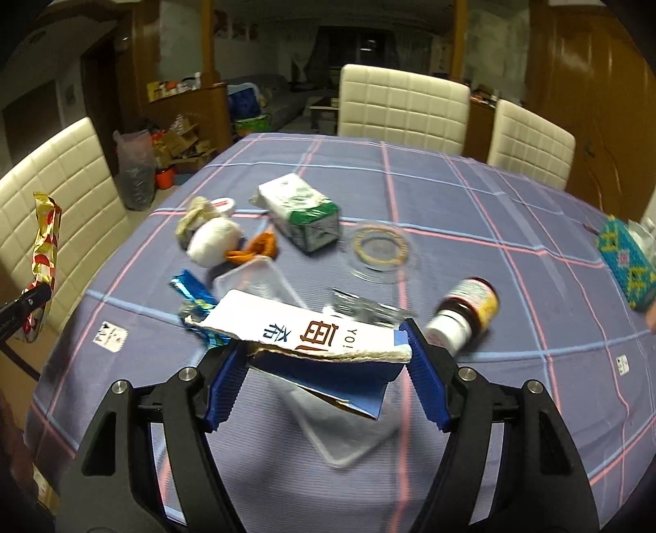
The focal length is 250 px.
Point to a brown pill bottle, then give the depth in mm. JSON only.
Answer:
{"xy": [468, 310], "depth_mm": 160}

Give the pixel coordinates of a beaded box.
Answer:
(627,262)

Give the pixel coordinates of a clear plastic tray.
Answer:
(254, 281)

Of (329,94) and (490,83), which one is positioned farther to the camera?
(329,94)

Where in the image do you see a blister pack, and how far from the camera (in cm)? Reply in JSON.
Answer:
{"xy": [365, 310], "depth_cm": 20.9}

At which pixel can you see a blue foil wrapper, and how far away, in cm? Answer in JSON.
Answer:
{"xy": [193, 293], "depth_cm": 17.2}

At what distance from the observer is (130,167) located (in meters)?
1.544

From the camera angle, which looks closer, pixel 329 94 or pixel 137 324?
pixel 137 324

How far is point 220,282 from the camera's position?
0.222 meters

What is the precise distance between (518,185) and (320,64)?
5.932 meters

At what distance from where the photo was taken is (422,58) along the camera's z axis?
3.620 metres

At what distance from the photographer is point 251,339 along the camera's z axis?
0.083 m

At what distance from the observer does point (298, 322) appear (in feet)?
0.300

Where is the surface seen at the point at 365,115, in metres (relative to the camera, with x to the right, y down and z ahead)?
(0.112, -0.427, 0.636)

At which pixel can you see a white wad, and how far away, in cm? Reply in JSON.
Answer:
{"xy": [213, 242], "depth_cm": 21.5}

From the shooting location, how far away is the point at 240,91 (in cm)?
212.7

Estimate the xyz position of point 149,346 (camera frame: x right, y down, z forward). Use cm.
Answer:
(-15.2, 7.2, 16.8)

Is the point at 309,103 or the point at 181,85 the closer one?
the point at 181,85

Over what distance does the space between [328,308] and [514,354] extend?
6.98 inches

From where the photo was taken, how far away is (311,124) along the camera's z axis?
3.156 metres

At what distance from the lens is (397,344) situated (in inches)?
3.41

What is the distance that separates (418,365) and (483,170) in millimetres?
589

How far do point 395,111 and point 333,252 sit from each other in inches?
23.36
